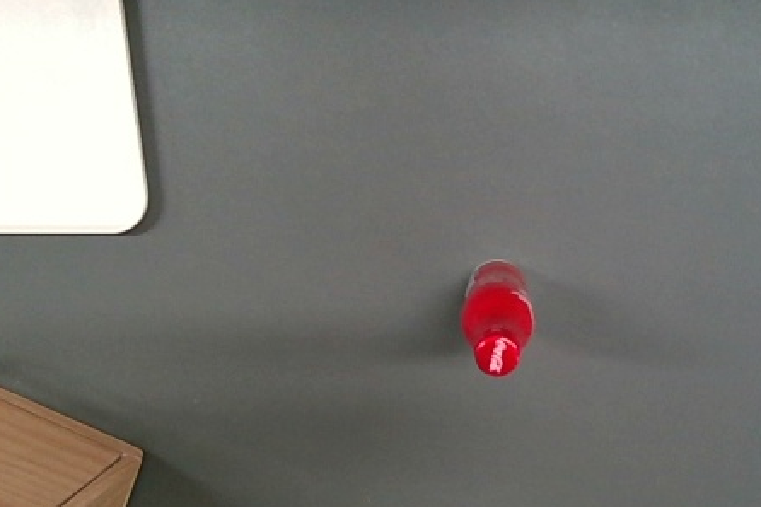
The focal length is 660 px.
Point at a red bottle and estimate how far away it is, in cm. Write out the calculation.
Position in the image: (497, 318)
Edge pixels: (461, 319), (534, 319)
Size in pixels = 534 - 461 = 73 px
Actual size: about 5.2 cm
Distance from the camera = focal length * actual size / size in pixels = 660 * 5.2 / 73 = 47.0 cm
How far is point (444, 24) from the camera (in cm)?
52.3
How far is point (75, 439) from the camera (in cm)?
62.2
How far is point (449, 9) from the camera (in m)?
0.52
